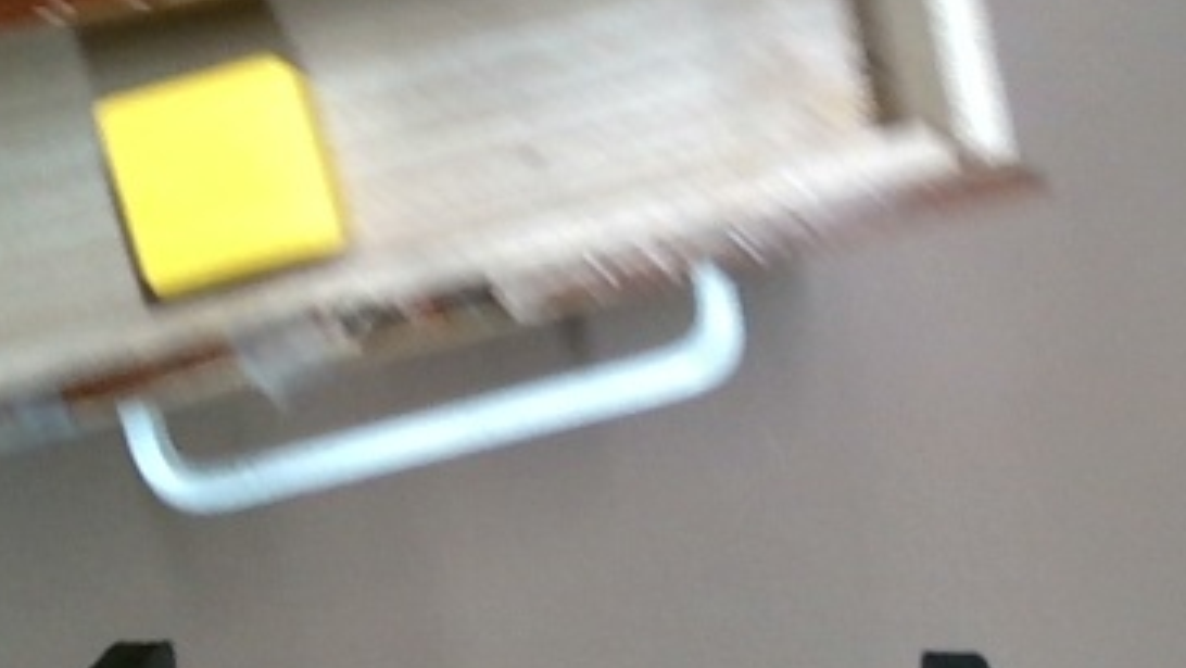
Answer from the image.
<question>If I drag the yellow block located at (219, 167) straight toward the handle, which way does it move in the image, left or right?
Options: right | left</question>
<answer>right</answer>
<question>If this photo were printed on thin paper and held up to a light, would the yellow block located at (219, 167) look to the right or left of the handle when seen from the front?
Options: left | right</question>
<answer>left</answer>
